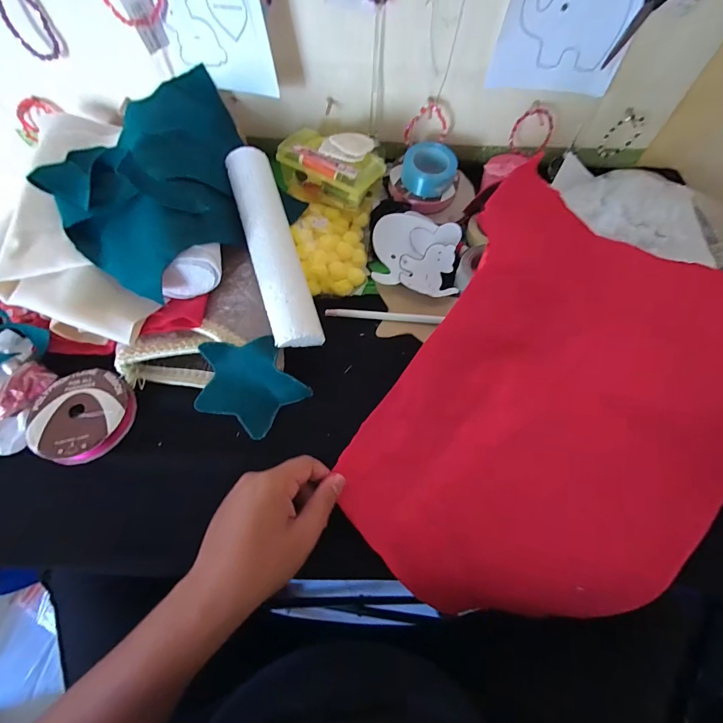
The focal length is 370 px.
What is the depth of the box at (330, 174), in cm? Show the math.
Edges: (279, 168), (385, 168)
True size ~ 13.8 cm
Apparent size = 385 - 279 = 106 px
Distance from the camera = focal length * true size / apparent size = 370 * 13.8 / 106 = 48.2 cm
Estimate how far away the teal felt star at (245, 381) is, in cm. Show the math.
Edges: (197, 396), (311, 395)
True size ~ 11.8 cm
Apparent size = sqrt((311 - 197)**2 + (396 - 395)**2) = 114 px
Distance from the camera = focal length * true size / apparent size = 370 * 11.8 / 114 = 38.3 cm
